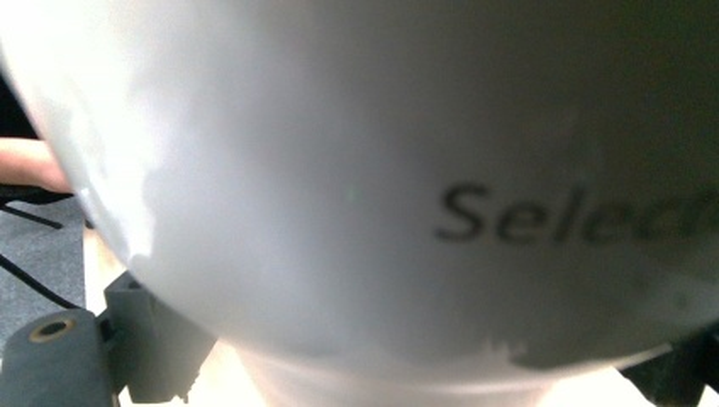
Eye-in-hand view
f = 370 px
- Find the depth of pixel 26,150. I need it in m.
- roughly 0.350 metres
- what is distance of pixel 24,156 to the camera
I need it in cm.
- roughly 34.8 centimetres
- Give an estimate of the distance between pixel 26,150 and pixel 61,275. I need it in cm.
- roughly 117.7 centimetres
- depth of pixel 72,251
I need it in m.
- roughly 1.336 metres
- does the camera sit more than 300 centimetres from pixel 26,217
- no
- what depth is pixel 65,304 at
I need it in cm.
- roughly 58.1 centimetres
